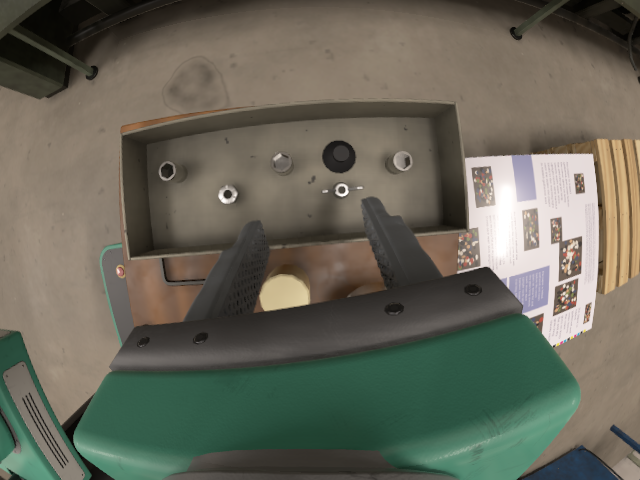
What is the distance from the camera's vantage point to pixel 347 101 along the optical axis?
0.712 ft

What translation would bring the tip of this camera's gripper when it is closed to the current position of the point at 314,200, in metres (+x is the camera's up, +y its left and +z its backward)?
(0.028, 0.001, -0.086)

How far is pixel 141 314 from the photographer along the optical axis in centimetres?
28.0

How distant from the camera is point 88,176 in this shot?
3.477 ft

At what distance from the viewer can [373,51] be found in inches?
41.49

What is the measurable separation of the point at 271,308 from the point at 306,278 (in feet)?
0.15

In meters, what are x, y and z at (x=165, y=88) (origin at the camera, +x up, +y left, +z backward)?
(0.649, 0.662, -1.035)

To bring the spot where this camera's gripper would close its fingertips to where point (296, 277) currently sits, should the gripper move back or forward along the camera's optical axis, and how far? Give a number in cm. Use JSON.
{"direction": "forward", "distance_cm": 5.2}

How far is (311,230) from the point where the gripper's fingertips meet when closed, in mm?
89

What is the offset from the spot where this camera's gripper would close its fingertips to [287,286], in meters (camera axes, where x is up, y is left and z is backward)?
(-0.046, 0.022, -0.051)

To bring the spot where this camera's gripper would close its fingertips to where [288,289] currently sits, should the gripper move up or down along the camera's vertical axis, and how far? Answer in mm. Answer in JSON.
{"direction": "down", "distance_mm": 49}

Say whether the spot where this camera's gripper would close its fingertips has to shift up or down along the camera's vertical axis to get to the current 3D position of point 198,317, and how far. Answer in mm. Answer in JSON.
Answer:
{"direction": "down", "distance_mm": 36}

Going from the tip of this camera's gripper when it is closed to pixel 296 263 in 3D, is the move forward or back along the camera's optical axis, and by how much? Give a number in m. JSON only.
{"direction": "forward", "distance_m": 0.095}

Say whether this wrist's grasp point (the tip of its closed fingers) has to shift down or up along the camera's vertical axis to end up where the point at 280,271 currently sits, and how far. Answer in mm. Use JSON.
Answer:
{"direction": "down", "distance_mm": 35}

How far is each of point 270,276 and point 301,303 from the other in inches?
1.37

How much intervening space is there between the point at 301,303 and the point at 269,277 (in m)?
0.04

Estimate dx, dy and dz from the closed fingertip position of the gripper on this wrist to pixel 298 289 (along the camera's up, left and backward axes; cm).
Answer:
(-4.8, 1.4, -5.2)

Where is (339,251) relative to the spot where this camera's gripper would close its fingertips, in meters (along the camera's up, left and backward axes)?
(-0.019, -0.022, -0.095)

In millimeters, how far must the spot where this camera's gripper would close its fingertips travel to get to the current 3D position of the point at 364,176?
109

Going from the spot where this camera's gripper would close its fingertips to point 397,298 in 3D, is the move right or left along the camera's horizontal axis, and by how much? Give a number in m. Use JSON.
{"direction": "right", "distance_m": 0.023}
